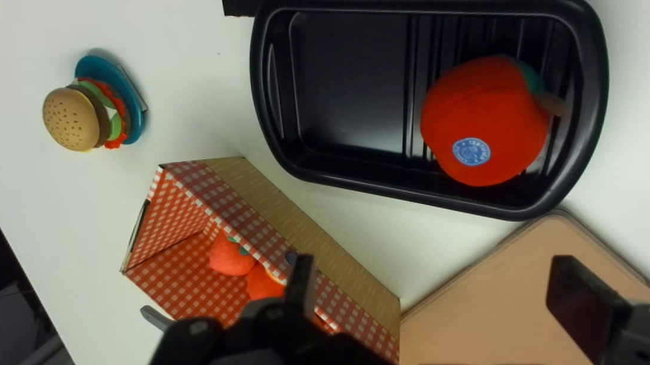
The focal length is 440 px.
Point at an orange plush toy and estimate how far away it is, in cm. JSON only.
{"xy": [486, 121], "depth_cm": 24.0}
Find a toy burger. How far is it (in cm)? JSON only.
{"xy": [77, 118], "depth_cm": 44.2}
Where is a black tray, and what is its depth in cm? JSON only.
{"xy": [344, 83], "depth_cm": 35.6}
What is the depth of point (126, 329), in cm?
79.4
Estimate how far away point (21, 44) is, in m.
0.519
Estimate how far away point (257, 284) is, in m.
0.460
